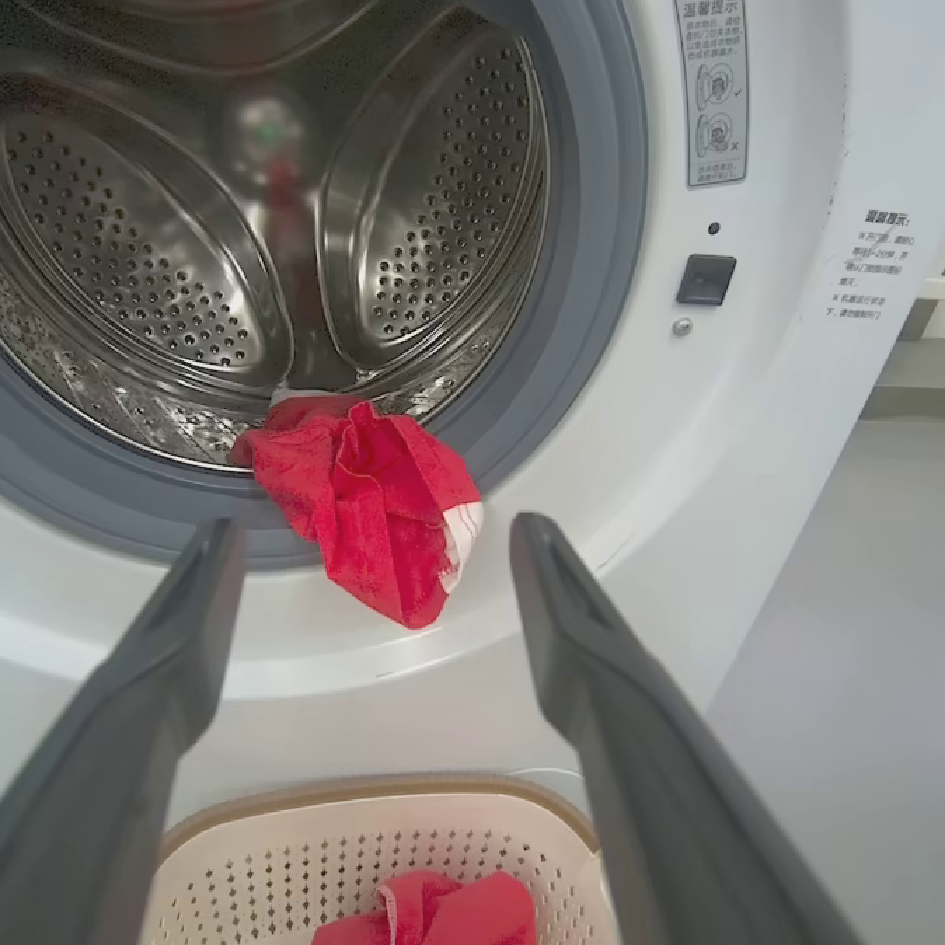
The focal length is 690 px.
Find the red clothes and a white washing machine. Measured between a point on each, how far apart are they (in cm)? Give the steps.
Red clothes: pixel (370, 495), depth ≈ 32.6 cm
White washing machine: pixel (783, 398), depth ≈ 30.5 cm
Offset in the image plane ≈ 19.1 cm
Depth offset = 32.6 - 30.5 = 2.1 cm
Distance = √(offset in the image plane² + depth offset²) = √(19.1² + 2.1²) = 19.2 cm
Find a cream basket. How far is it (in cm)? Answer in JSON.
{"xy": [323, 844], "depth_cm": 42.9}
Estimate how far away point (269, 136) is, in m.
0.566
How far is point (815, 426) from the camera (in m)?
0.314
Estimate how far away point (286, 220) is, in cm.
60.5
